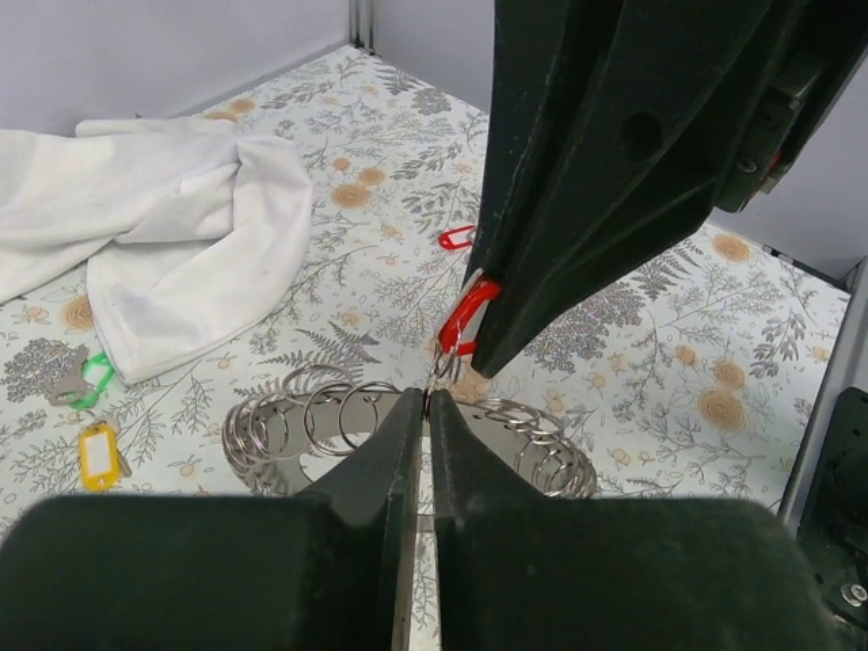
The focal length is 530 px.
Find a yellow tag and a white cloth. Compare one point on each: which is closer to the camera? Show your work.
Yellow tag: pixel (98, 446), depth ≈ 36.0 cm
White cloth: pixel (185, 210), depth ≈ 45.0 cm
Compare the depths: 36.0 < 45.0
Answer: yellow tag
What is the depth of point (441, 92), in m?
0.698
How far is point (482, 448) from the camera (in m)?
0.102
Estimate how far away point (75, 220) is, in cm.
44.8
